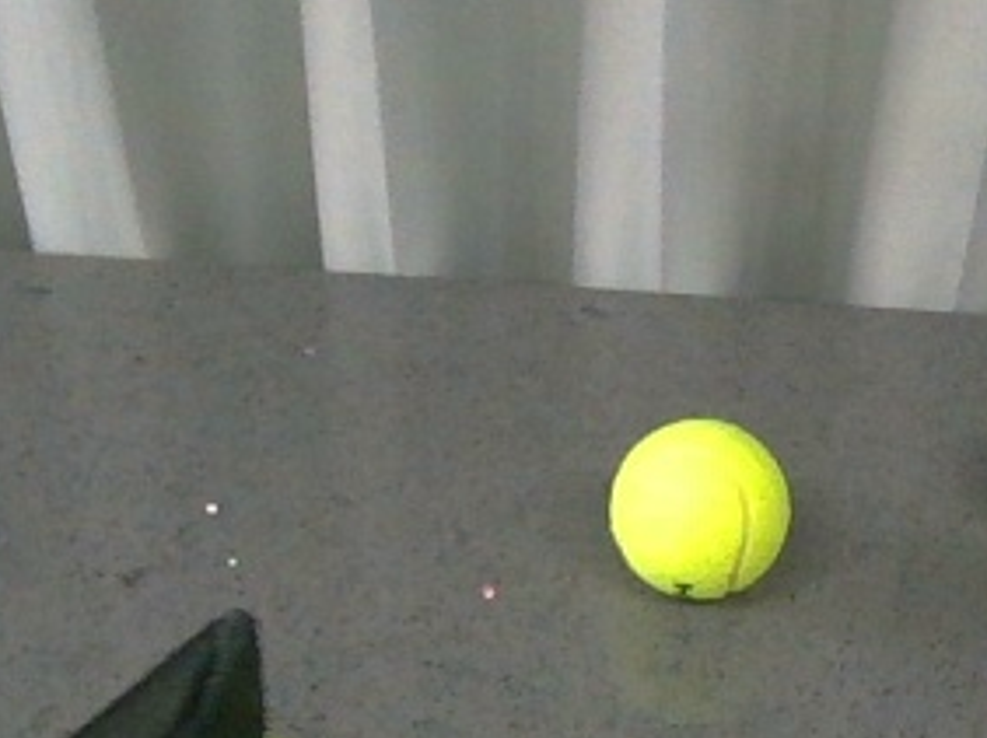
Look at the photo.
[request] What depth would a depth sensor at the camera report for the tennis ball seen at (701, 491), in inches? Roughly is fine. Reply in plain English.
[reply] Close to 20 inches.
